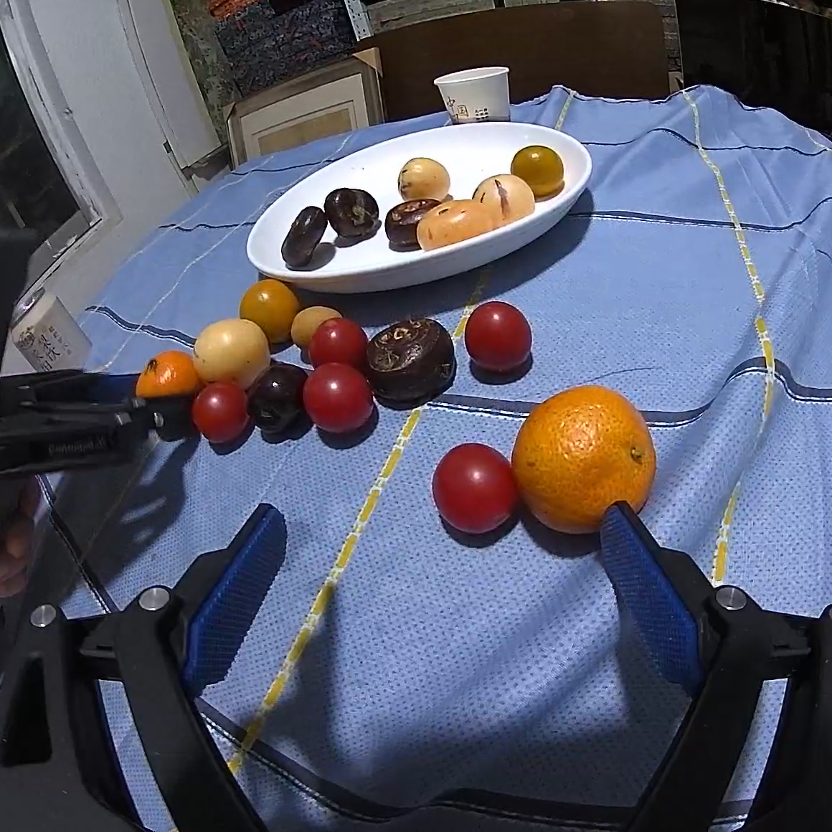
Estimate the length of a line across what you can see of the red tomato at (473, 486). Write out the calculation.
Actual size ~ 3.0 cm
Opposite edges: (462, 445), (485, 532)
Size in the image = sqrt((485 - 462)**2 + (532 - 445)**2) = 90 px
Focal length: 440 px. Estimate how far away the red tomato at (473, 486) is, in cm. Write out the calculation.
Depth = focal length * actual size / size in the image = 440 * 3.0 / 90 = 14.7 cm
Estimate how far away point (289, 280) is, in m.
0.232
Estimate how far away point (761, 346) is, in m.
0.140
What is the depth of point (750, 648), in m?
0.052
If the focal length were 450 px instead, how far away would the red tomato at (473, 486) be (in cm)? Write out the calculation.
Depth = focal length * actual size / size in the image = 450 * 3.0 / 90 = 15.0 cm
